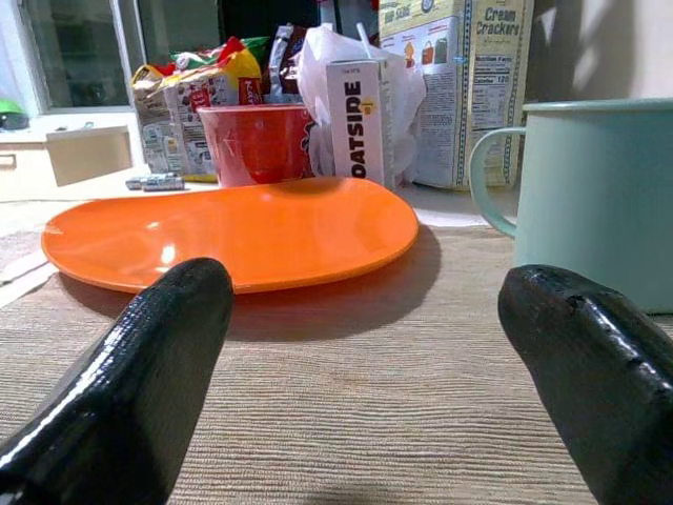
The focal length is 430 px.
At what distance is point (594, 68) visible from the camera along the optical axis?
365 mm

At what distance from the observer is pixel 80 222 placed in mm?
279

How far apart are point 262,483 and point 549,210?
5.90 inches

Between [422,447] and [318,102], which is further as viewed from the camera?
[318,102]

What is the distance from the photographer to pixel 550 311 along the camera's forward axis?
0.079 metres

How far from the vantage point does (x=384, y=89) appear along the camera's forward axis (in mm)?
344

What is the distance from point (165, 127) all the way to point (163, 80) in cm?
5.5

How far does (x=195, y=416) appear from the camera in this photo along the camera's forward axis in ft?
0.258

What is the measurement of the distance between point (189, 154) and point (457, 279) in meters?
0.393

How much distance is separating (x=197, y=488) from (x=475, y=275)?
0.519 ft

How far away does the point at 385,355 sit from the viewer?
0.148 meters

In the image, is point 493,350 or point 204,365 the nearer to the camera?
point 204,365

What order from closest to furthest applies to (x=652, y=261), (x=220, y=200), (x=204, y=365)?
(x=204, y=365) < (x=652, y=261) < (x=220, y=200)

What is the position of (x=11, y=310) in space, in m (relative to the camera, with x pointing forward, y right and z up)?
(0.189, -0.146, -0.029)

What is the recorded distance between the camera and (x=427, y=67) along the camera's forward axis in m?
0.376

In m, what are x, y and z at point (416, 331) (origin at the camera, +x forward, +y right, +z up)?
(0.162, 0.030, -0.033)

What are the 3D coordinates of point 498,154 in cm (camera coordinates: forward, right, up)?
(38.7, 14.7, 8.4)

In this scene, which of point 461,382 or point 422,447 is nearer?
point 422,447

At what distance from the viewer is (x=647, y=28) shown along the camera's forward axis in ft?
0.967

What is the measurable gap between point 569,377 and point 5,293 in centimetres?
24.5

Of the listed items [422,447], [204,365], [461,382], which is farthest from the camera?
[461,382]

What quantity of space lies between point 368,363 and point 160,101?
0.458 metres

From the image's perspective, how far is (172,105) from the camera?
1.592 ft
